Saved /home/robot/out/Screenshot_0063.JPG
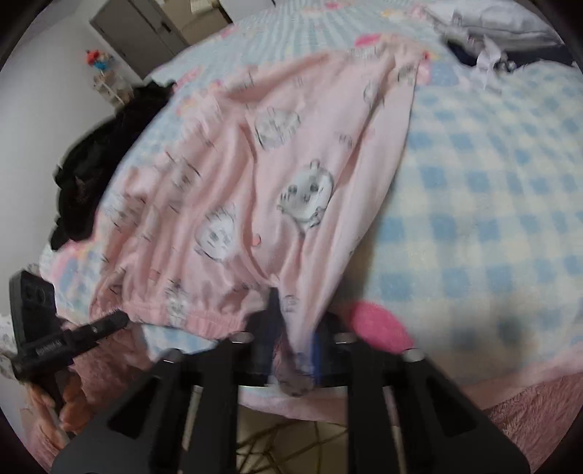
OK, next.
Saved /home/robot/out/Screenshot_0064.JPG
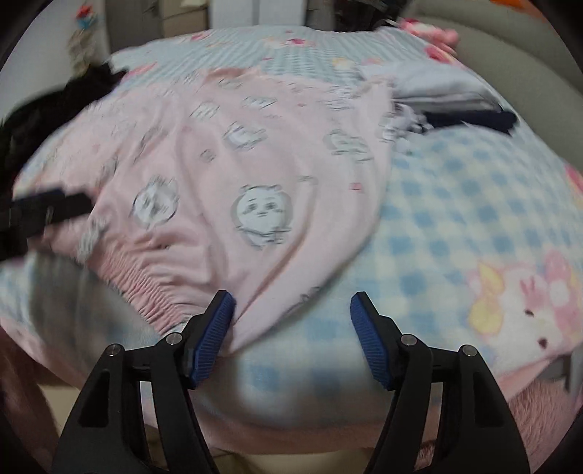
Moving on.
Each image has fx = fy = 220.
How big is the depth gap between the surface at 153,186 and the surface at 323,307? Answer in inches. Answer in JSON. {"estimate_in": 1.3}
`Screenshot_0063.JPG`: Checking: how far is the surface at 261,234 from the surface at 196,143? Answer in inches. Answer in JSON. {"estimate_in": 5.4}
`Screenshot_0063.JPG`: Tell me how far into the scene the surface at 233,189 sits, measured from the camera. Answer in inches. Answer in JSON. {"estimate_in": 6.3}
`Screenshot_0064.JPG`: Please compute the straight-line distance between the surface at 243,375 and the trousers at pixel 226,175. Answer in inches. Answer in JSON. {"estimate_in": 5.1}
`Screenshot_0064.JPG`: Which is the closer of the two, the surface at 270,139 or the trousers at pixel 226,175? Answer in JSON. {"estimate": "trousers at pixel 226,175"}
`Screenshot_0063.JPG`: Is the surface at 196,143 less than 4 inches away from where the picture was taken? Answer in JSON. {"estimate": false}
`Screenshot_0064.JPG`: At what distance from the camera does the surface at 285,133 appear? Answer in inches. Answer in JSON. {"estimate_in": 7.6}
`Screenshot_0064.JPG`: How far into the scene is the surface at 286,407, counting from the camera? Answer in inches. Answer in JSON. {"estimate_in": 3.3}
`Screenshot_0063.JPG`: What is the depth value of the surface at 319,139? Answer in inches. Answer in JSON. {"estimate_in": 5.7}
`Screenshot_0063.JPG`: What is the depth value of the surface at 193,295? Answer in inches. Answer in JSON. {"estimate_in": 5.4}
